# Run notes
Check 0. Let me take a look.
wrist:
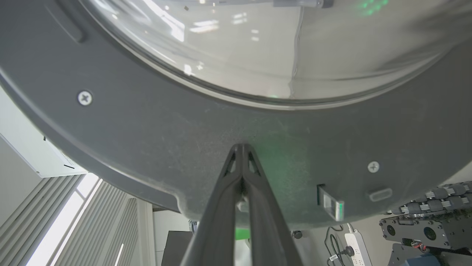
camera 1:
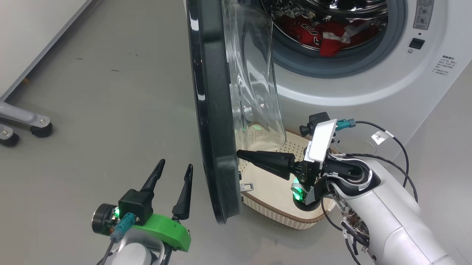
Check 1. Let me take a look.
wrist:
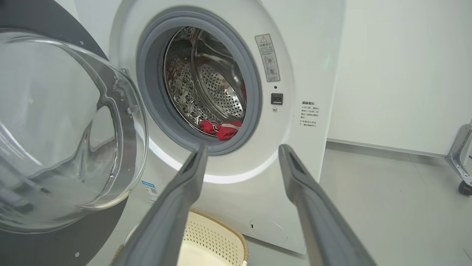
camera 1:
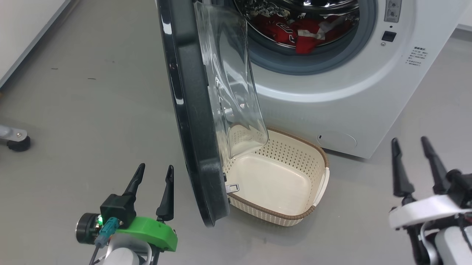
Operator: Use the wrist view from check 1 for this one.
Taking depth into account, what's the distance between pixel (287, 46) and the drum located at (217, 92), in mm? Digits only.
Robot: 539
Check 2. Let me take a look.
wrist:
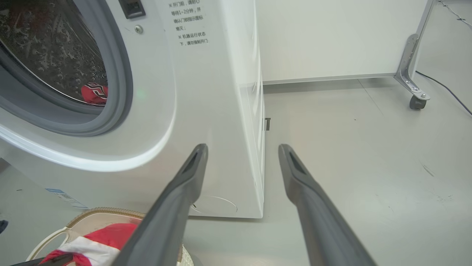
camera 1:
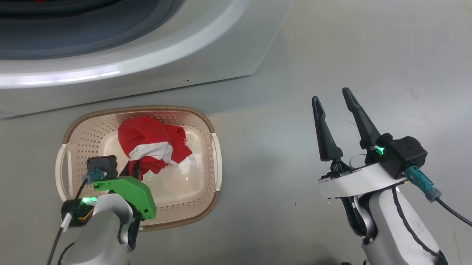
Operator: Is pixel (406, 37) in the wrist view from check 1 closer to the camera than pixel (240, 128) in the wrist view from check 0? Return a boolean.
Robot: false
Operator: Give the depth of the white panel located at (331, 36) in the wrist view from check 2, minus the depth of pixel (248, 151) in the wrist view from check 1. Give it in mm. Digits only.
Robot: 248
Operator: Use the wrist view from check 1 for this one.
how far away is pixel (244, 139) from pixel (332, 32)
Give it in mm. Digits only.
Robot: 236
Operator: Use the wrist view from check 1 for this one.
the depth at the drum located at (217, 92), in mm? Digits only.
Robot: 778
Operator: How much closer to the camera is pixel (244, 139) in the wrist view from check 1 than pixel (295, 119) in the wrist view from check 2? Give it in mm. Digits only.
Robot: 335
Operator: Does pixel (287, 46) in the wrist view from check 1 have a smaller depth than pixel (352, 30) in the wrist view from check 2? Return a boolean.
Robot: true
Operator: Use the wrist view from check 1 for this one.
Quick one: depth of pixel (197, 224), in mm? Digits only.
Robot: 531
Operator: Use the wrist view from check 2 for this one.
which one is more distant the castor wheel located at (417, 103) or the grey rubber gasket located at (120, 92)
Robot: castor wheel
